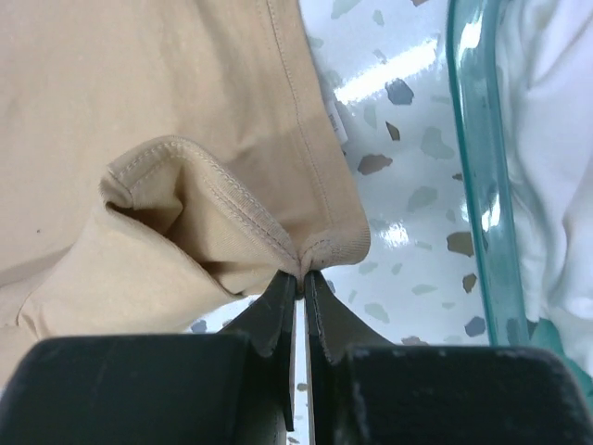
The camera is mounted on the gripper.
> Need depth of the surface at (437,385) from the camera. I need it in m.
0.031
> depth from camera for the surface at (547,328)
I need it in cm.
20.4
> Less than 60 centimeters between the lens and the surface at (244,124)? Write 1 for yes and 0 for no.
1
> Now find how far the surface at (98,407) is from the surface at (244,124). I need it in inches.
8.5
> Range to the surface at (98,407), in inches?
1.2
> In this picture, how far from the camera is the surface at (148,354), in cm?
3.3
